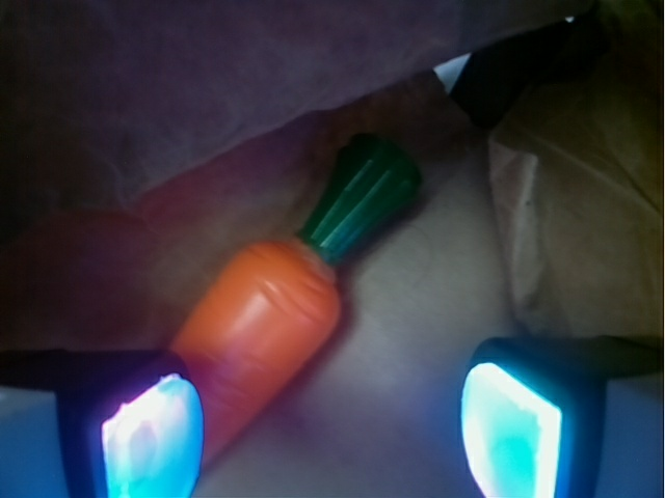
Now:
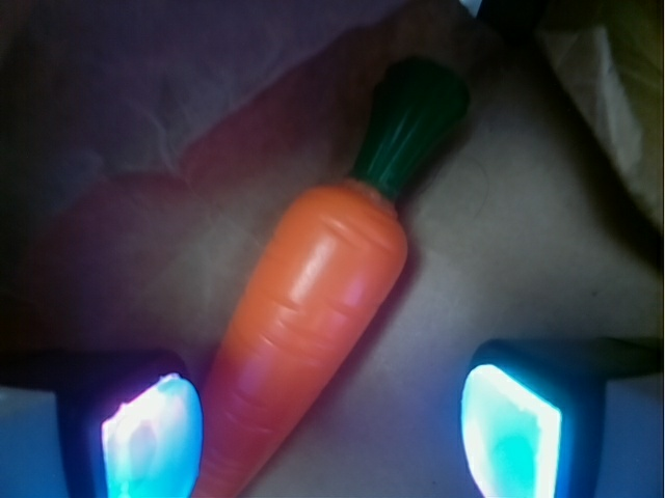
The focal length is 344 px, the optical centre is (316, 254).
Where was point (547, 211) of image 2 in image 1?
[478, 294]
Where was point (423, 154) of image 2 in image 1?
[371, 224]
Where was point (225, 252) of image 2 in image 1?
[174, 283]
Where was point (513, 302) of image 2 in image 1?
[431, 375]
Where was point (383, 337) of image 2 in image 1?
[309, 385]
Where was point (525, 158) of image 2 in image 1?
[469, 239]
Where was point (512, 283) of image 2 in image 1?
[434, 357]
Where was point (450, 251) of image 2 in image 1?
[384, 315]
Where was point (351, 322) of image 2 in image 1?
[274, 374]
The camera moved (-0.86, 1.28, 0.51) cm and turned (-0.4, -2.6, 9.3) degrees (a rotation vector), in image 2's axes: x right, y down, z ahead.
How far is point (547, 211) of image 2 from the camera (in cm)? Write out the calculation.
In image 1: (478, 294)
Lens distortion: too large to triangulate
Estimated depth ≈ 7.9 cm
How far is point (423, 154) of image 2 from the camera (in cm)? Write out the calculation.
In image 1: (371, 224)
Lens distortion: small
Corrected for the turn = (371, 224) rotated by (0.4, 2.6, -9.3) degrees = (381, 211)
Parallax in y = 211 - 154 = 57 px
Pixels from centre = 211 - 254 = -43 px
Depth = (focal length * move down - pixels from centre * move ahead) / parallax = (344 * 1.28 - (-43) * 0.51) / 57 = (440.32 - (-21.93)) / 57 = 462.25 / 57 = 8.1 cm
